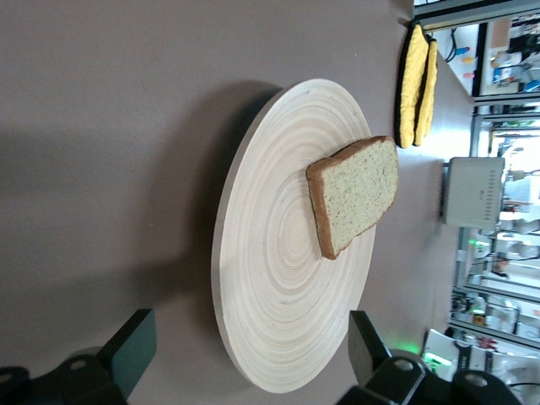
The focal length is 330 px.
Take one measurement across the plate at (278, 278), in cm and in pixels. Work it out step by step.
Actual size ≈ 27.6 cm
Edges: (265, 389), (323, 79)
Apparent size = √((323 − 265)² + (389 − 79)²) = 315 px
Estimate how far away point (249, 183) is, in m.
0.25
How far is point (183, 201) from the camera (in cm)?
23.9
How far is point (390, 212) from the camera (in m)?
0.67
